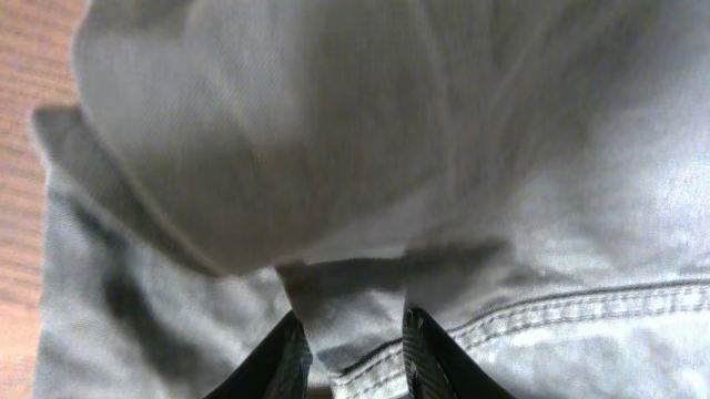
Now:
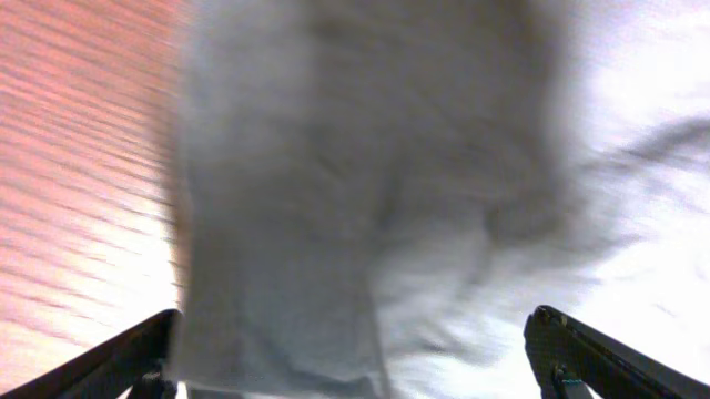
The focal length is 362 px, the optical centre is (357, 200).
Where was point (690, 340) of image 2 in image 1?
out of view
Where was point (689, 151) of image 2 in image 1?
out of view
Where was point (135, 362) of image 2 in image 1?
on the gripper
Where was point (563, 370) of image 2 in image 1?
on the gripper
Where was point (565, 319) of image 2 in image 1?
on the gripper
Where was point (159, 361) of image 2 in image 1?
on the gripper
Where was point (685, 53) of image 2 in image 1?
out of view
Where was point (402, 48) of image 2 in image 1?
out of view
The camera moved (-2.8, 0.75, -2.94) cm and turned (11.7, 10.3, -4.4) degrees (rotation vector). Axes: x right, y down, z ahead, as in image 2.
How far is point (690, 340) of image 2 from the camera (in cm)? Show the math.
Same point in image 1: out of view, so can't triangulate
Estimated depth ≈ 17.4 cm
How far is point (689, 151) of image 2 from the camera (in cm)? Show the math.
Same point in image 1: out of view, so can't triangulate
Estimated depth ≈ 15.5 cm
